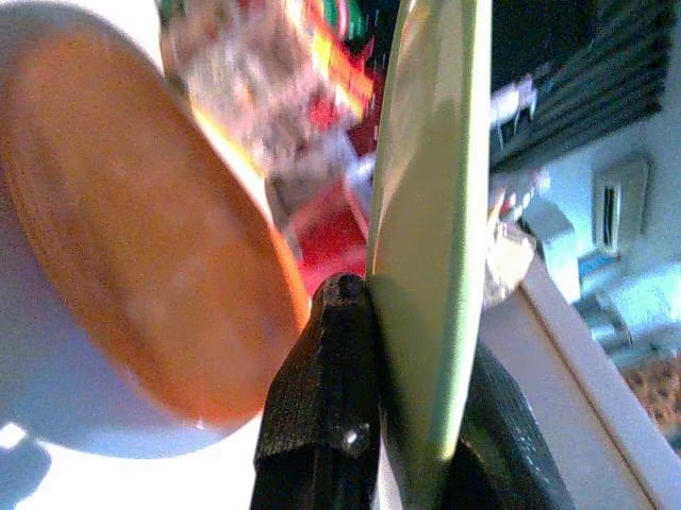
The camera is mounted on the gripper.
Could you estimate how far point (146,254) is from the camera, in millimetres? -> Approximately 199 mm
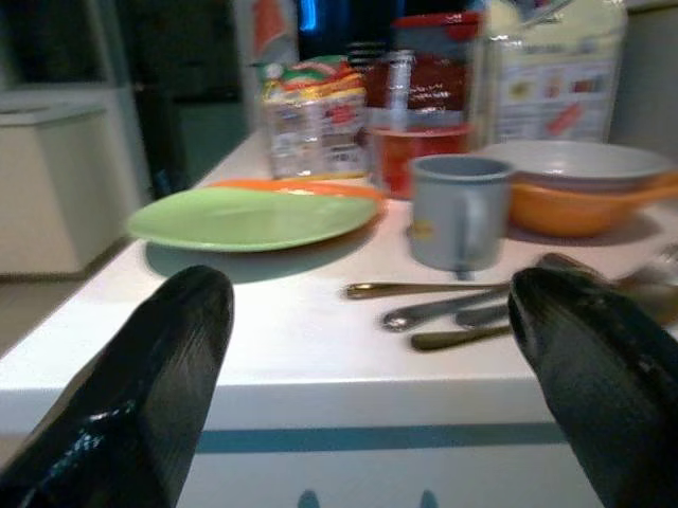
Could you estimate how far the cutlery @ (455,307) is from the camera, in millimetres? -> Approximately 283 mm
